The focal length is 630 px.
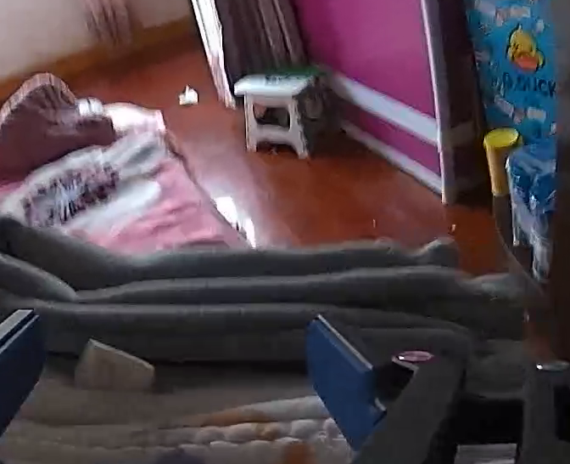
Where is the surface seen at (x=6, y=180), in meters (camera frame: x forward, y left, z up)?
(0.723, 0.341, 0.060)

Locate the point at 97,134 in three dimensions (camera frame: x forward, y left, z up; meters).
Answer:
(0.776, 0.239, 0.124)

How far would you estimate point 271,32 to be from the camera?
1.806 m

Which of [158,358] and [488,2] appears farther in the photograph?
[488,2]

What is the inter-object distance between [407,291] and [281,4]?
1.685 m

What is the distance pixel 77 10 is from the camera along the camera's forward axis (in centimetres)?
289.4

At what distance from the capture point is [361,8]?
146.1 centimetres

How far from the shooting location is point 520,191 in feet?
3.581

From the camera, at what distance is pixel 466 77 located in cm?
126.4

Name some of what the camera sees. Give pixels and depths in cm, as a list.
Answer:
- maroon garment [48,129]: 76.5 cm
- white stool [277,112]: 183.8 cm

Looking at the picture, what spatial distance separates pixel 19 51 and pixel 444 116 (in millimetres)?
2354

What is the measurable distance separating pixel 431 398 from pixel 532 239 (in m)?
1.095

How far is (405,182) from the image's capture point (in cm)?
158.8

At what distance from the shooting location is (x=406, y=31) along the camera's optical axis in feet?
4.368

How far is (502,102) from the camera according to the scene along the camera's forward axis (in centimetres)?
120.2

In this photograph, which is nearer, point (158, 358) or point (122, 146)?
point (158, 358)

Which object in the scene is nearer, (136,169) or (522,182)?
(136,169)

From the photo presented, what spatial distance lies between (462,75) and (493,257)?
380 millimetres
